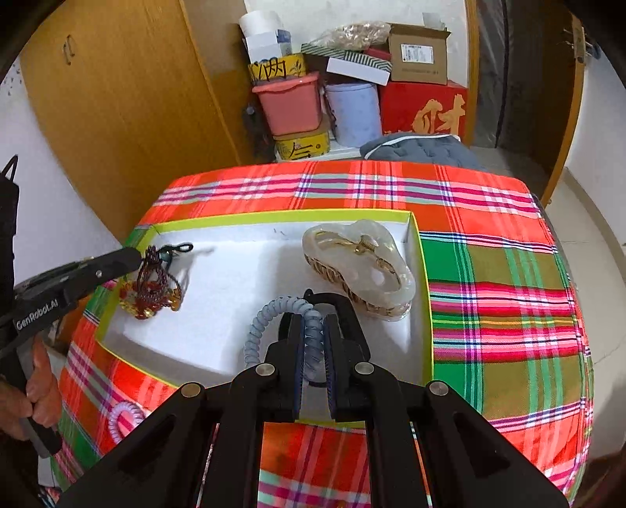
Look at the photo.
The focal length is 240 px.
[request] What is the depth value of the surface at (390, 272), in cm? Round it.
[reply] about 14 cm
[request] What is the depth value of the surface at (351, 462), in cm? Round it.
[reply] about 11 cm
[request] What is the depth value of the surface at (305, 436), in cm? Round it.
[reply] about 12 cm
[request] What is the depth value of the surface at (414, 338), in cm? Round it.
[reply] about 14 cm
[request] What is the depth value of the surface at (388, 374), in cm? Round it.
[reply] about 7 cm
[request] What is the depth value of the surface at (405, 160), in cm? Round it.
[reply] about 63 cm
